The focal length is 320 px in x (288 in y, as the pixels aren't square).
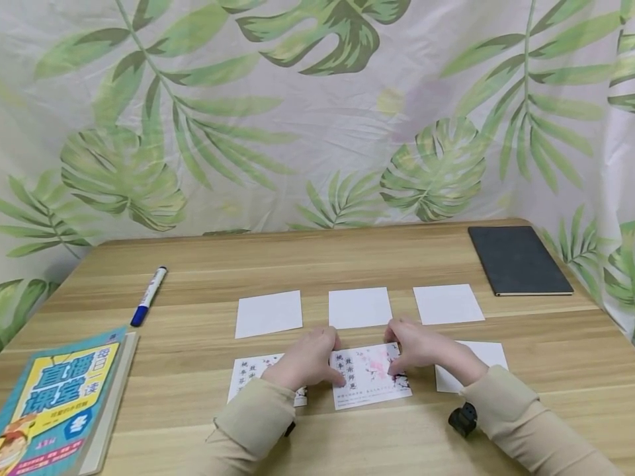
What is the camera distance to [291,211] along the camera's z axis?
0.744 m

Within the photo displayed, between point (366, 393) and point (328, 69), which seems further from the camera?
point (328, 69)

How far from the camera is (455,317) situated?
0.526m

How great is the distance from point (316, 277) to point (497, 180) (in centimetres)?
45.8

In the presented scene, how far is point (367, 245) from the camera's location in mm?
694

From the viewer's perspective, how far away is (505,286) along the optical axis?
558 mm

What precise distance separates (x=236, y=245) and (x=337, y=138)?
339mm

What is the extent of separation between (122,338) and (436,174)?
0.653m

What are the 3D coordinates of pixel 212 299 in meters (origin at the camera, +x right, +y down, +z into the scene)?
(-0.189, 0.126, 0.632)

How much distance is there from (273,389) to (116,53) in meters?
0.583

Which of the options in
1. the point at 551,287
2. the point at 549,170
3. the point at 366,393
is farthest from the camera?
the point at 549,170

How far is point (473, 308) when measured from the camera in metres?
0.535

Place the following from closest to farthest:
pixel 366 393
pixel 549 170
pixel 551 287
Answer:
1. pixel 366 393
2. pixel 551 287
3. pixel 549 170

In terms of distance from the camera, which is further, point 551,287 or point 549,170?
point 549,170

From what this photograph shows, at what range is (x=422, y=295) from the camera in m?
0.572

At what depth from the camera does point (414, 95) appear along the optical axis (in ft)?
1.842

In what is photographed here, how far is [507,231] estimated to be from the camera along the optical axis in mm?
684

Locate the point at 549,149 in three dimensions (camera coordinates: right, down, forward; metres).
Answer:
(0.467, -0.199, 0.585)

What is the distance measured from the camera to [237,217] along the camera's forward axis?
76.1cm

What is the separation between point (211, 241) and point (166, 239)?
112 millimetres

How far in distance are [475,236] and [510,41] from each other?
41.3 cm

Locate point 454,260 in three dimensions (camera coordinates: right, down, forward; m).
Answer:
(0.282, 0.052, 0.627)

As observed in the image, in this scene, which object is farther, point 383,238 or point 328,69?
point 383,238
